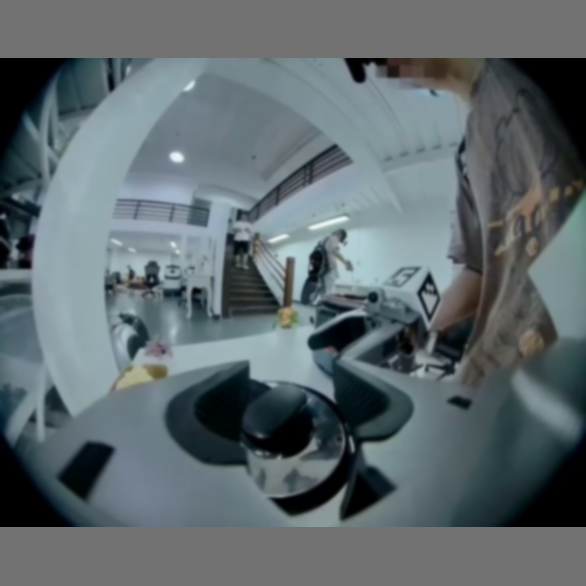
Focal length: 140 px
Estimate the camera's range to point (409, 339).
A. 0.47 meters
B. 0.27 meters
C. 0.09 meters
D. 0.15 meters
D.
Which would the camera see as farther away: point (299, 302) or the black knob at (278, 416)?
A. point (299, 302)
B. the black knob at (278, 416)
A.
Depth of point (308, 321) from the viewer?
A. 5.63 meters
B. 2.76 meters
B.
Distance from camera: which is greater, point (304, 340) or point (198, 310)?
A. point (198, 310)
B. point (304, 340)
A.
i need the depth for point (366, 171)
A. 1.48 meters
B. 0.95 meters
A.
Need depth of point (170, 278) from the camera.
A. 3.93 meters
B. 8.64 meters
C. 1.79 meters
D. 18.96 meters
A.
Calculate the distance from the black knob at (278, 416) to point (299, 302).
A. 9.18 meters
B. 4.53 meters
B.
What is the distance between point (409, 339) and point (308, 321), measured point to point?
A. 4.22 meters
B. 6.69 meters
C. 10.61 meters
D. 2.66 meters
D.
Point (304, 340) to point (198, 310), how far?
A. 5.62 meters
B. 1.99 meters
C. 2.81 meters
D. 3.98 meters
C.
